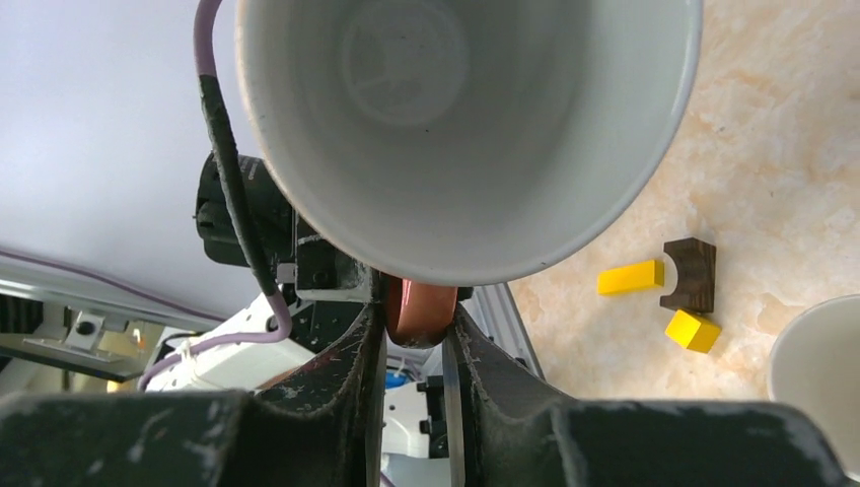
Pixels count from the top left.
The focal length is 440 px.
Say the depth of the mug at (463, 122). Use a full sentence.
Looking through the camera, the mug at (463, 122) is about 12.4cm away.
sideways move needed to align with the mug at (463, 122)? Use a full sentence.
In the left-right direction, the mug at (463, 122) is displaced from the claw by 1.4cm to the right.
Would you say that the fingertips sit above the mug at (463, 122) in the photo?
No.
